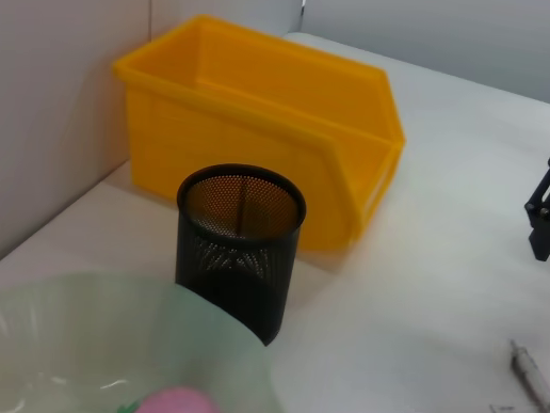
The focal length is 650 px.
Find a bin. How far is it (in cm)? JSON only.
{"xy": [265, 115], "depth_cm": 47.6}
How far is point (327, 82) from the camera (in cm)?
58.3
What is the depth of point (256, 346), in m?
0.385
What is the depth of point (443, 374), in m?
0.457
